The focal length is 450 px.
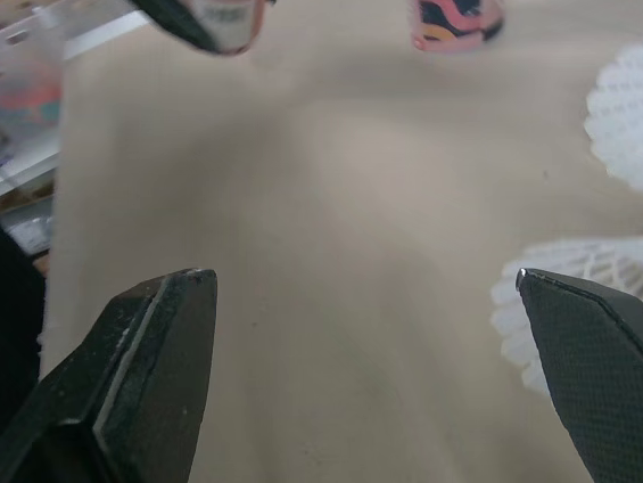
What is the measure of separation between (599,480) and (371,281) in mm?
124

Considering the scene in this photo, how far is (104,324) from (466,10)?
1.031ft

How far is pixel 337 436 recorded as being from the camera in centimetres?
14.8

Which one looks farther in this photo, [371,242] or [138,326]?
[371,242]

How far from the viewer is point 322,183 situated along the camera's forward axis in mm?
254

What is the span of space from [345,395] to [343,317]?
1.33 inches

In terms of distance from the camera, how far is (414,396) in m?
0.150

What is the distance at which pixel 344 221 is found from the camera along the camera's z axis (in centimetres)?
22.6

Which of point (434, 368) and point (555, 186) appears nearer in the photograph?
point (434, 368)

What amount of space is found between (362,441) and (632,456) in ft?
0.307

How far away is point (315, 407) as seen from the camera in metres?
0.156

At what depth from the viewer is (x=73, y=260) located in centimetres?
28.3

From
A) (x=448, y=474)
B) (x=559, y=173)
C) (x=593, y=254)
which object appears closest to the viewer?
(x=448, y=474)

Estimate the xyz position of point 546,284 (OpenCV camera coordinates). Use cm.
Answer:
(4.5, 0.9, 8.9)

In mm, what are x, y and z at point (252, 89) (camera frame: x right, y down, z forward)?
(-57, -125, 368)

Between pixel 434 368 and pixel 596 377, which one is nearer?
pixel 596 377

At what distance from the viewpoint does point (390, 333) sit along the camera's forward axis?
6.66 inches

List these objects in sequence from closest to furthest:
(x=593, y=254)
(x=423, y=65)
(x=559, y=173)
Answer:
(x=593, y=254), (x=559, y=173), (x=423, y=65)

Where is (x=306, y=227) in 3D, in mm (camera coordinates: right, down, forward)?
(-8, -7, 231)

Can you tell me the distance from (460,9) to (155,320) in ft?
1.015

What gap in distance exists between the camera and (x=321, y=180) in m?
0.256

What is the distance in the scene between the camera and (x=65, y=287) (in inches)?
10.41

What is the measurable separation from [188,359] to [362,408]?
3.66 inches
